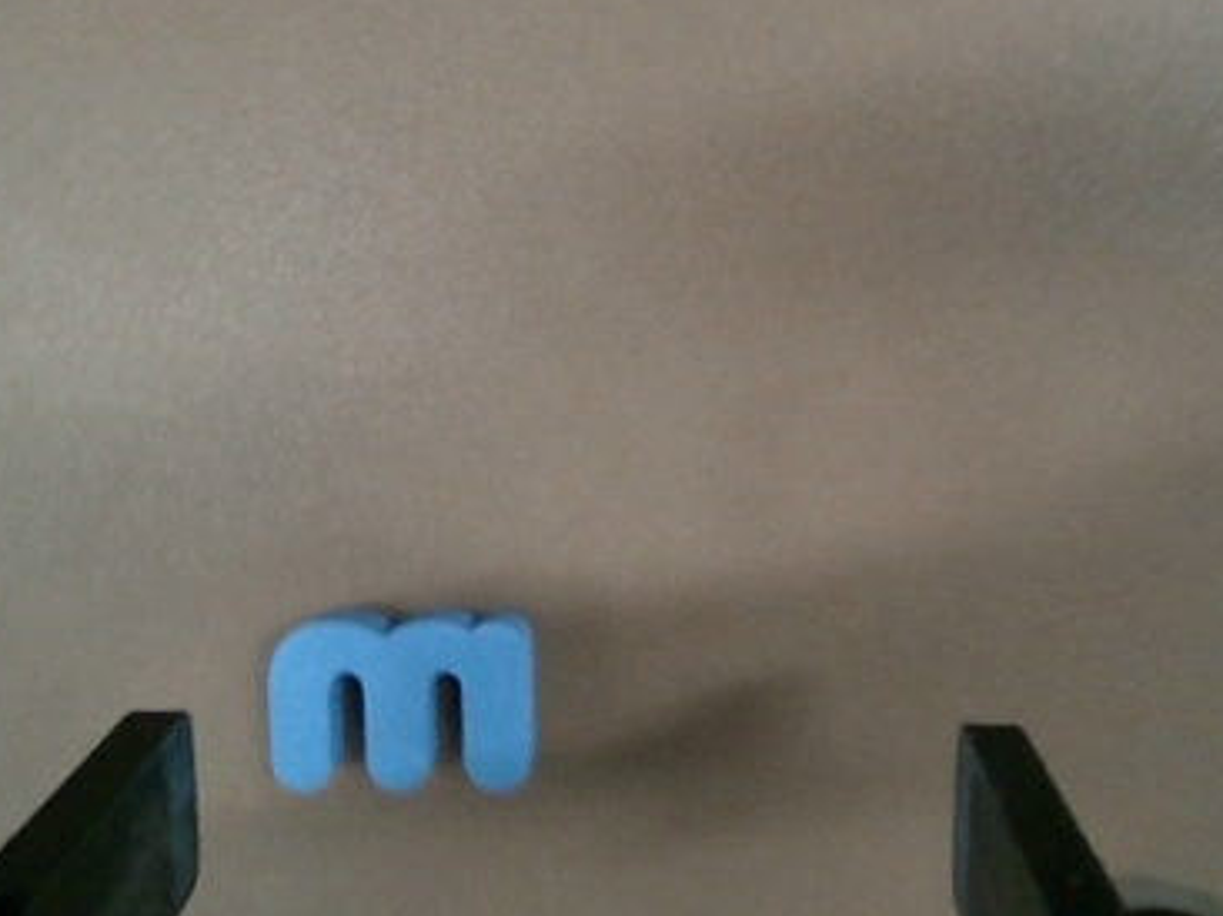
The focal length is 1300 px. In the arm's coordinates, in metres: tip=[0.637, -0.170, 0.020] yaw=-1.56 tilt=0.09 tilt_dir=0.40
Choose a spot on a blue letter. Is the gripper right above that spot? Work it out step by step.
Blue letter: pixel (399, 663)
Where the gripper would land: (594, 719)
Offset right in the image ~ -0.027 m
Offset up in the image ~ 0.011 m
Image right, in the arm's axes = (cos(yaw), sin(yaw)) = (cos(-1.56), sin(-1.56)) = (0.011, -1.000)
Image up, in the arm's axes = (-sin(yaw), cos(yaw)) = (1.000, 0.011)
Move = offset right * image right + offset up * image up = -0.027 * (0.011, -1.000) + 0.011 * (1.000, 0.011) = (0.011, 0.027) m
Target = tip + move = (0.637, -0.170) + (0.011, 0.027) = (0.648, -0.143) m
Length of the move = sqrt(0.011**2 + 0.027**2) = 0.029 m
Lined up (within 0.02 m)? 0.029 >= 0.02, so no
